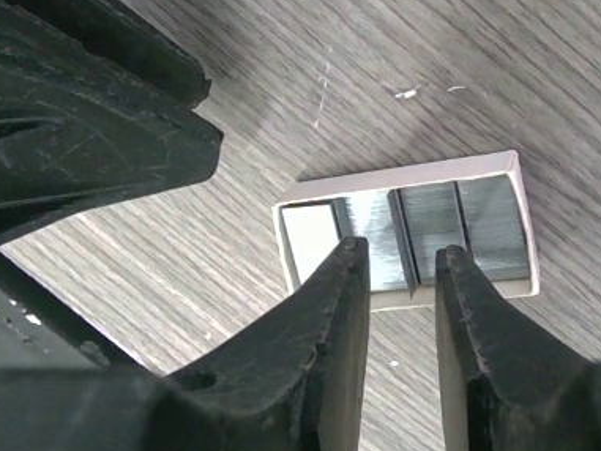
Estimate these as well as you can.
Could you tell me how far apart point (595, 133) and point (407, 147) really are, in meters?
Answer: approximately 0.04 meters
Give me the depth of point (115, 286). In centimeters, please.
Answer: approximately 20 centimeters
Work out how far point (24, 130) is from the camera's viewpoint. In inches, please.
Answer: approximately 5 inches
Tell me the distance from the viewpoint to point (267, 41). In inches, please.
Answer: approximately 6 inches
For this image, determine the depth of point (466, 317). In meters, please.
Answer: approximately 0.10 meters
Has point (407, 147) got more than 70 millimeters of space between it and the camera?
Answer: yes
